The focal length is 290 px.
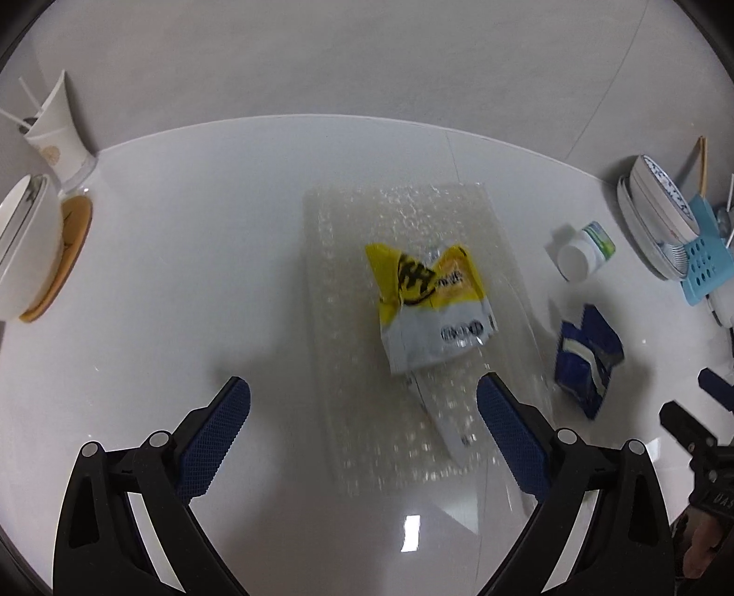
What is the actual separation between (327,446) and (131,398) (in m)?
0.155

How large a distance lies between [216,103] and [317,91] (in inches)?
5.18

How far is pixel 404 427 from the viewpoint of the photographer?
0.168 meters

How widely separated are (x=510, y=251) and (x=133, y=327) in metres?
0.327

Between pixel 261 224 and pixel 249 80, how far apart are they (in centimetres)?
19.7

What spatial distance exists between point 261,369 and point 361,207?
15.1 cm

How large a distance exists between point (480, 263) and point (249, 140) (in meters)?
0.272

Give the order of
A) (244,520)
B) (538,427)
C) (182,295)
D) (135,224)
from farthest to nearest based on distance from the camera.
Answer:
(135,224) > (182,295) > (244,520) > (538,427)

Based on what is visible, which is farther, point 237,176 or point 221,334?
point 237,176

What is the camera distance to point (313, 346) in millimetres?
184

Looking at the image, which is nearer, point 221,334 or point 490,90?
point 221,334

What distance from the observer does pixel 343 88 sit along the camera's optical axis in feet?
0.860

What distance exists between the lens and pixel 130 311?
18.0cm

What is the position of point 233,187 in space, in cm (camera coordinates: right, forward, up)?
(-12.6, 23.7, 10.5)

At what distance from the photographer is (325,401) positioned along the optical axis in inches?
6.71

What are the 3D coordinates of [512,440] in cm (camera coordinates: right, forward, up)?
(4.8, 7.7, -4.6)

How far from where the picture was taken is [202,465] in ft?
0.213

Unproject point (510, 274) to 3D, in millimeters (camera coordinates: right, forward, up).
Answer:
(122, 222, 20)

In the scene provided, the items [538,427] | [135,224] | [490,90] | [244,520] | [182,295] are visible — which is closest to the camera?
[538,427]

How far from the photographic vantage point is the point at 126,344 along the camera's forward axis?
168mm

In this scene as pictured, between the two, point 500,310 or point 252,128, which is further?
point 252,128

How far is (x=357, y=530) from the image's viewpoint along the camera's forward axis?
0.137m

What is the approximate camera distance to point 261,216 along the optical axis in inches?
8.86
